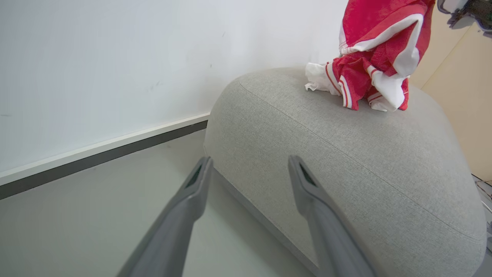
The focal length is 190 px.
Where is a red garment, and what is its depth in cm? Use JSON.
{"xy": [385, 30], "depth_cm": 28.2}
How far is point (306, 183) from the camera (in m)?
0.087
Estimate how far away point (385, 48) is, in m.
0.294
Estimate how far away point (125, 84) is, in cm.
45.4
